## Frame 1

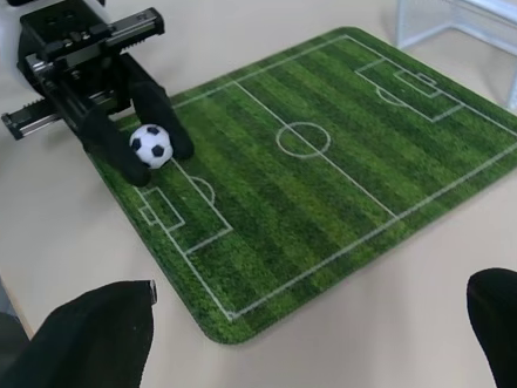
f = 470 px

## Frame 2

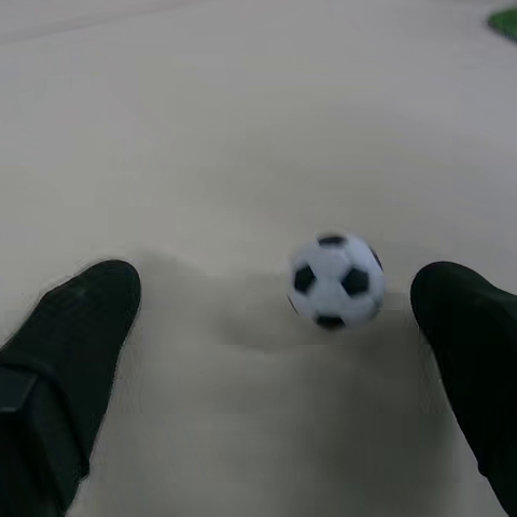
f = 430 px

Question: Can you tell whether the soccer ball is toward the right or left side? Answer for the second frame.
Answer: Right

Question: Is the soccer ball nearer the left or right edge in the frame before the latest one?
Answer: Left

